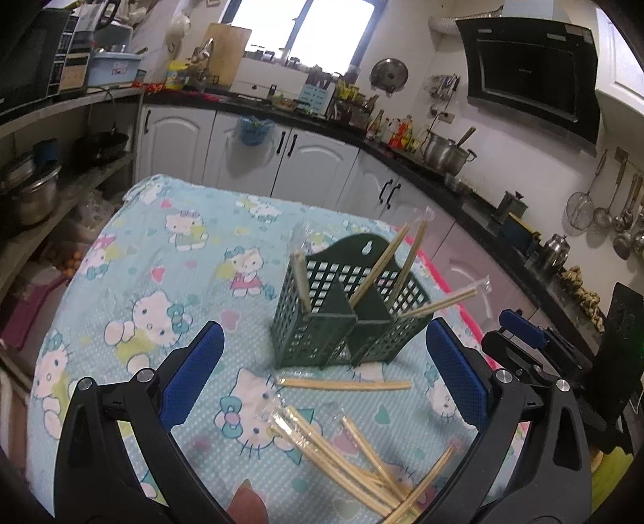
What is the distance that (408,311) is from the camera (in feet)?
1.043

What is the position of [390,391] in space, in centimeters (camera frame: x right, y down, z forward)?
(9.5, 18.4, 29.5)

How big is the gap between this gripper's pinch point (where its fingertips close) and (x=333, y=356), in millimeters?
180

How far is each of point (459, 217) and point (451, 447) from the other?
641mm

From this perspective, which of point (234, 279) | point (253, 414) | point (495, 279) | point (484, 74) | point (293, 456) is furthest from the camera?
point (484, 74)

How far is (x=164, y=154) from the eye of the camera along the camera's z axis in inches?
41.39

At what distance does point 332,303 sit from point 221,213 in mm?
346

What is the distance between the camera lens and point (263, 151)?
1209 mm

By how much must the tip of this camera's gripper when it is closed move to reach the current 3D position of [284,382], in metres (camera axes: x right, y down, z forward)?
(-0.042, 0.110, 0.128)

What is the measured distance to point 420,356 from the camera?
363 mm

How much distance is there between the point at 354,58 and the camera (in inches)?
57.27

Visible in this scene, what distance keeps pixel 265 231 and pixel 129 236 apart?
0.905ft

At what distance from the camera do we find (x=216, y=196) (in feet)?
1.822

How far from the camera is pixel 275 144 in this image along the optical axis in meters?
1.202

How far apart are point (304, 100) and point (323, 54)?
0.456 meters

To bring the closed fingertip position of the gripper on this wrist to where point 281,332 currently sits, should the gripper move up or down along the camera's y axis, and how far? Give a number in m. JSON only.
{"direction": "down", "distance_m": 0.050}

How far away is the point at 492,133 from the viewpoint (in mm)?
1054

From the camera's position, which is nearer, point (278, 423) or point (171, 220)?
point (278, 423)

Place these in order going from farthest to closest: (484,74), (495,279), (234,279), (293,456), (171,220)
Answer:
(484,74) → (495,279) → (171,220) → (234,279) → (293,456)

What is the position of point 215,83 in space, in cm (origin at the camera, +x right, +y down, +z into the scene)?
(-71.7, -117.0, 125.8)

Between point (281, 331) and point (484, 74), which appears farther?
point (484, 74)

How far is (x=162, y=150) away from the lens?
103.3 cm

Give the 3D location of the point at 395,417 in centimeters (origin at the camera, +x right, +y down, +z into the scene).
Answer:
(9.6, 20.7, 26.3)

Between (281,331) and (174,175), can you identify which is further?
(174,175)

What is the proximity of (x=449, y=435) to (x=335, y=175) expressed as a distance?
1358mm

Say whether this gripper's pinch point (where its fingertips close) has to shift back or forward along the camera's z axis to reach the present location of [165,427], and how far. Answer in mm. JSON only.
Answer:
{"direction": "back", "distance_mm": 83}

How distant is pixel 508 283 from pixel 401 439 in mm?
504
